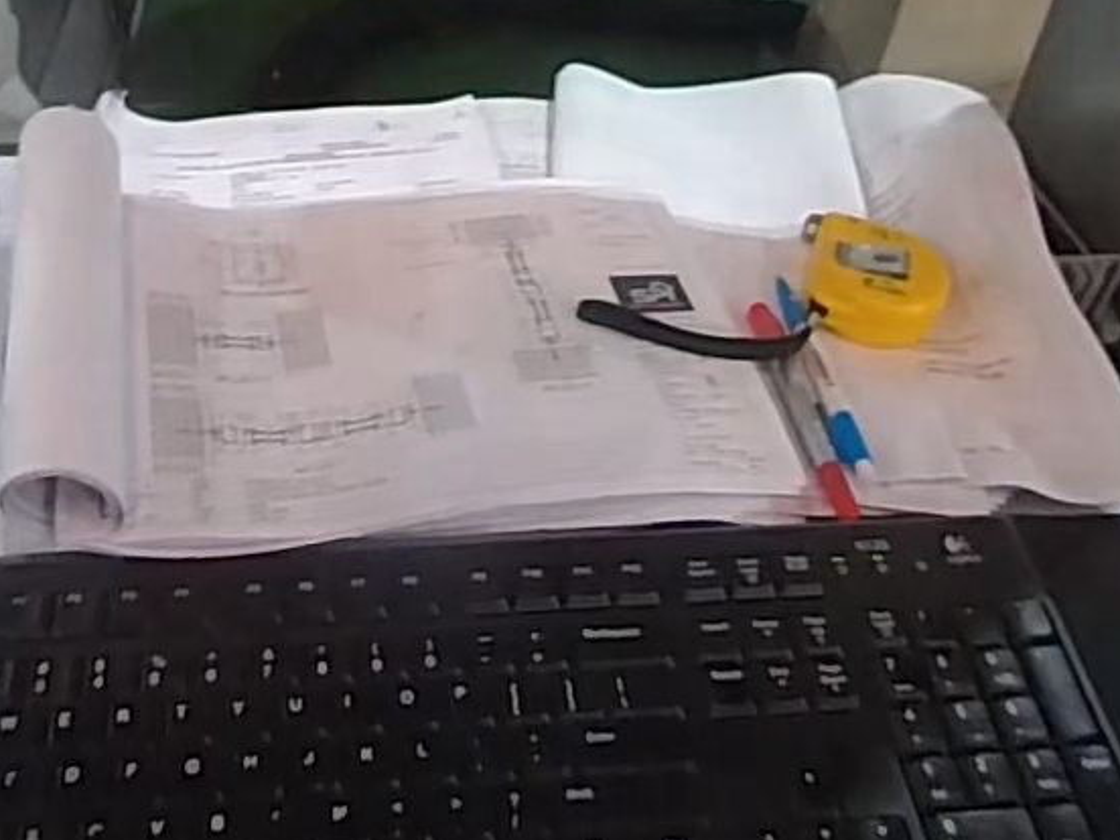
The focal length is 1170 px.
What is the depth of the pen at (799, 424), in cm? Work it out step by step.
Edges: (758, 303), (850, 520)
Physical size parallel to the image plane: about 10.5 cm
Apparent size = sqrt((850 - 758)^2 + (520 - 303)^2) = 236 px
Depth = focal length * physical size / apparent size = 1170 * 10.5 / 236 = 52.1 cm
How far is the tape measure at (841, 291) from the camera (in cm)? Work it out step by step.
Edges: (577, 316), (952, 270)
Physical size parallel to the image plane: about 17.7 cm
Apparent size = sqrt((952 - 577)^2 + (316 - 270)^2) = 378 px
Depth = focal length * physical size / apparent size = 1170 * 17.7 / 378 = 54.8 cm
